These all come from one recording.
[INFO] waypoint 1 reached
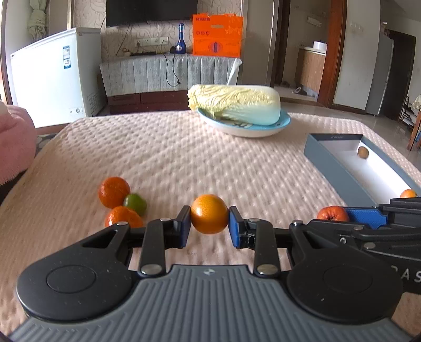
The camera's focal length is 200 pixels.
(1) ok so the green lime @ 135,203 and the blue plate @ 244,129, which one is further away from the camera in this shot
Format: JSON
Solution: {"answer": "blue plate"}
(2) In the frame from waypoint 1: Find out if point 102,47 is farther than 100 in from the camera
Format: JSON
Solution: {"answer": false}
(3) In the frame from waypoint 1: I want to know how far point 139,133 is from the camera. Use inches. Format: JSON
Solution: {"answer_in": 14.7}
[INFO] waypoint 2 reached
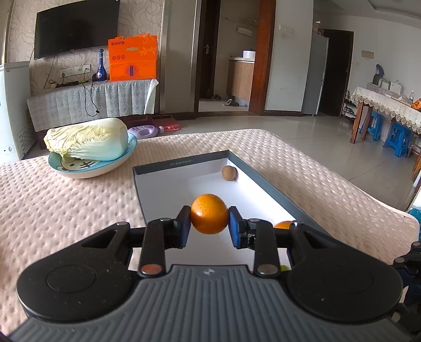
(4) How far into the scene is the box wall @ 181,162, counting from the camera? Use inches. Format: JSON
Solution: {"answer_in": 12.7}
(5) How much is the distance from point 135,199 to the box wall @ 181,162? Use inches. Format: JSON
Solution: {"answer_in": 3.9}
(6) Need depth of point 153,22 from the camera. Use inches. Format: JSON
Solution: {"answer_in": 62.0}
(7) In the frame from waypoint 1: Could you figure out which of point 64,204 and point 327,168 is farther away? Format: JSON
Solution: {"answer": "point 327,168"}
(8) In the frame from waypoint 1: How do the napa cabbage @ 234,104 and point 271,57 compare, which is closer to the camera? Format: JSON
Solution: {"answer": "napa cabbage @ 234,104"}
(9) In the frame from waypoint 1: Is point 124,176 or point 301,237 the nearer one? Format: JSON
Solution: {"answer": "point 301,237"}
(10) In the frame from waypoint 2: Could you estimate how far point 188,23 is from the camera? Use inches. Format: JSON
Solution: {"answer_in": 66.5}
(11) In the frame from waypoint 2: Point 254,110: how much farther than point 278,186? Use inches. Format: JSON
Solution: {"answer_in": 94.2}
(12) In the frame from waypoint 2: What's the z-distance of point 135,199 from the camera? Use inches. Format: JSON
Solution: {"answer_in": 11.3}
